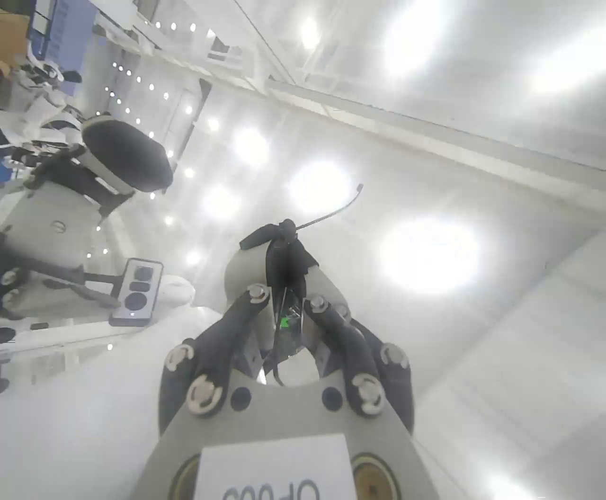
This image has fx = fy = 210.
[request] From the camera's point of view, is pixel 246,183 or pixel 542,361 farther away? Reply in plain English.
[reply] Pixel 246,183, I'd say.
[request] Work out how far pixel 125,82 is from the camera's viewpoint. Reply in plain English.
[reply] That's 18.2 feet.
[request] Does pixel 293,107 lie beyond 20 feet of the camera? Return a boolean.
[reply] False
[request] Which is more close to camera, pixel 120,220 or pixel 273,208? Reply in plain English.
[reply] It's pixel 273,208.
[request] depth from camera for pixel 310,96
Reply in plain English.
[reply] It's 8.3 feet away.
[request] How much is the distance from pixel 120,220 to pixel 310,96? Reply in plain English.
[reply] approx 18.5 feet
